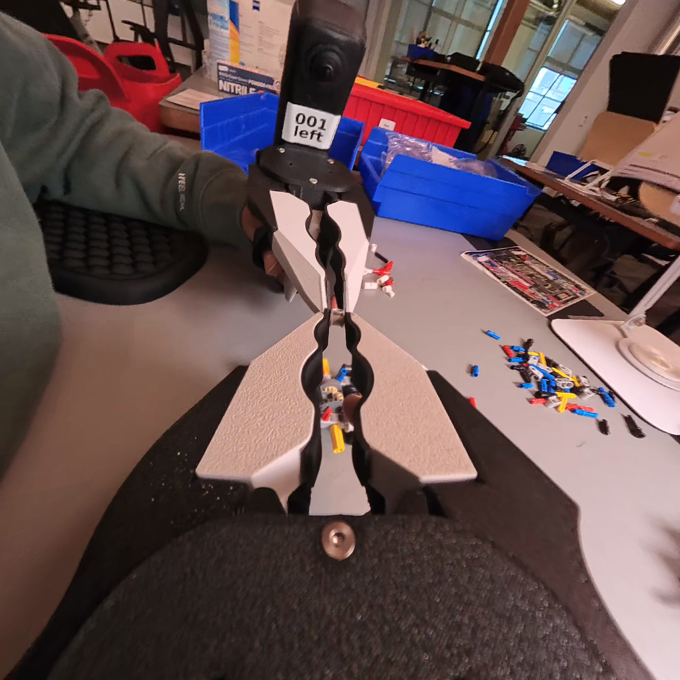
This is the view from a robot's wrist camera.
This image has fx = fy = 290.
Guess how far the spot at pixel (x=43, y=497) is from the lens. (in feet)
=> 0.5
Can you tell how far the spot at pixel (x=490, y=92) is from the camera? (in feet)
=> 9.2
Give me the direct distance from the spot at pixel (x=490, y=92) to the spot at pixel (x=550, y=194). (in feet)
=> 5.2
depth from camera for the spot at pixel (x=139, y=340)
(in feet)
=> 0.7
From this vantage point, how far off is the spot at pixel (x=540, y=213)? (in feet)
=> 11.9
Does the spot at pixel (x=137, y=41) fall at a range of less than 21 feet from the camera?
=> yes
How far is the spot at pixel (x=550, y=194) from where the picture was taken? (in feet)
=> 6.7
